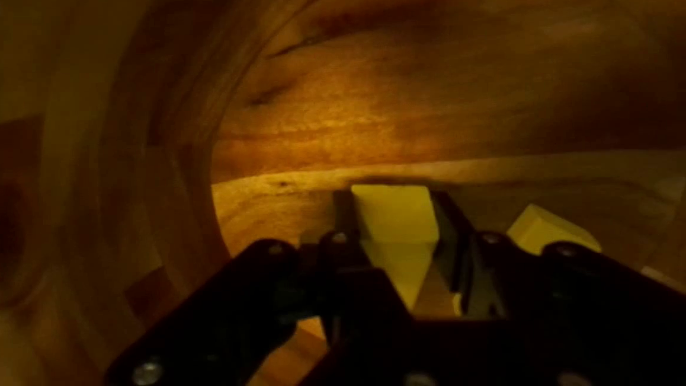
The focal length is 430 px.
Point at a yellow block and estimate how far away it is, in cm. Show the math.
Position in the image: (394, 207)
Opposite edges: (390, 185), (413, 306)
Span in pixels = √((413 - 390)² + (306 - 185)²) = 123 px
True span ≈ 5.1 cm
Distance = focal length · true span / span in pixels = 430 · 5.1 / 123 = 17.8 cm
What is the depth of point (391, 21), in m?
0.155
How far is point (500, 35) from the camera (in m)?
0.154
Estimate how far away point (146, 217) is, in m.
0.167
